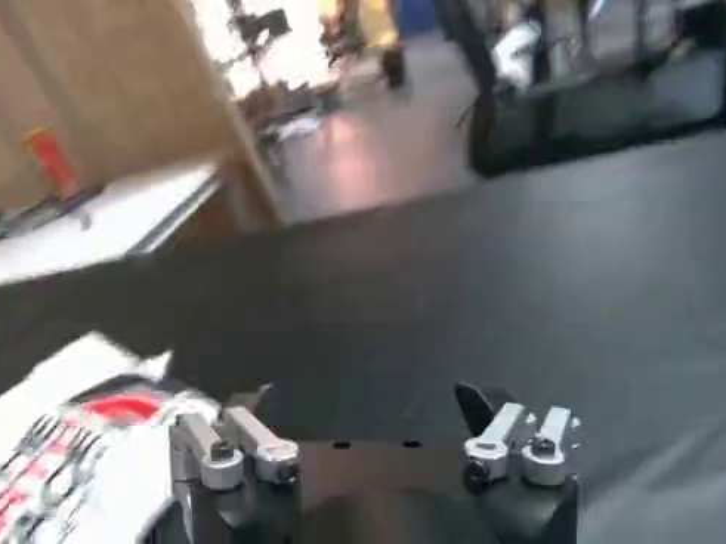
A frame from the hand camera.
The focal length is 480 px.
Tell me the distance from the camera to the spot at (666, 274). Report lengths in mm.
401 millimeters
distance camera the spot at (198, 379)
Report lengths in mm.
461 millimeters
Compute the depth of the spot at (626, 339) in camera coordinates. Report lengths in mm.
352 millimeters
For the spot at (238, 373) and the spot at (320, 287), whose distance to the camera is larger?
the spot at (320, 287)
